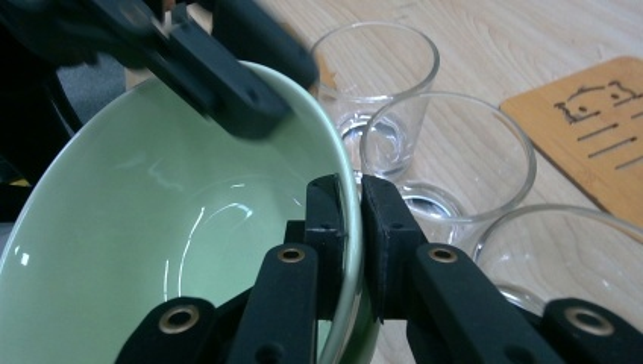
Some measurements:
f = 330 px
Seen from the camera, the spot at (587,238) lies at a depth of 7.8 in.
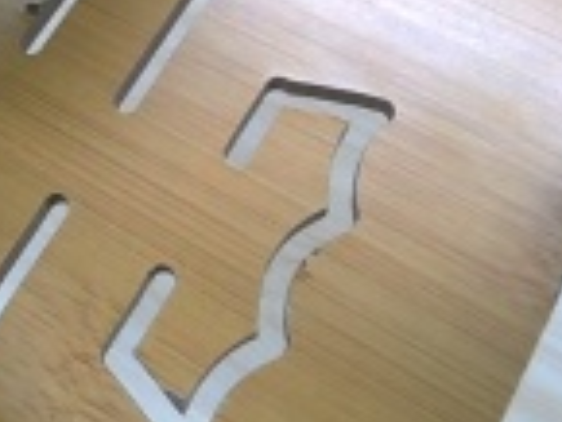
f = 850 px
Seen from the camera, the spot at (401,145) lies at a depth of 3.7 in.
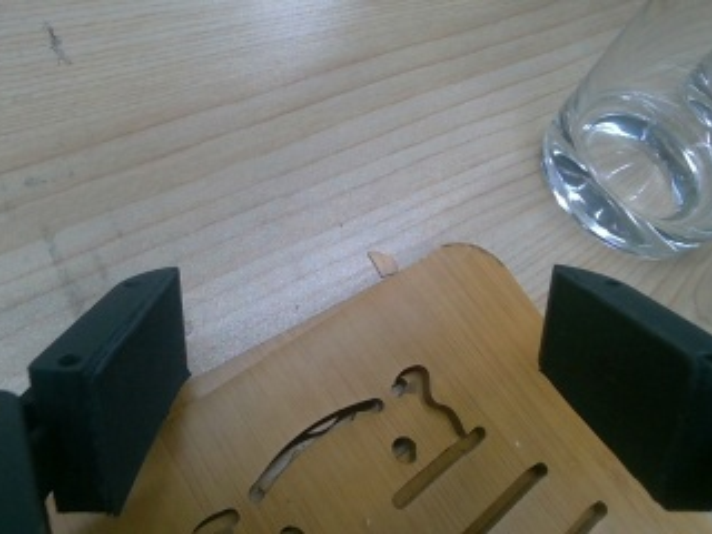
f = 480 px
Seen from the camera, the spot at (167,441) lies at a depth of 4.0 in.
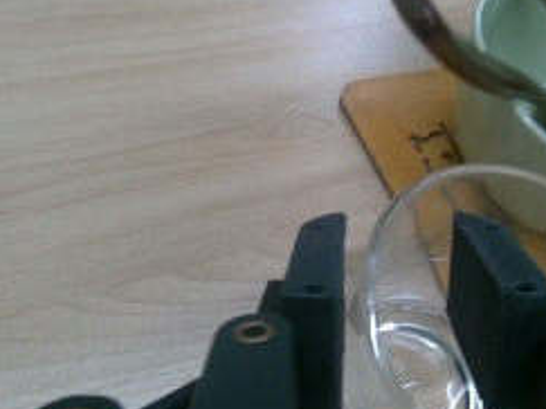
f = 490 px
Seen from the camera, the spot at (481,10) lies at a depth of 6.8 in.
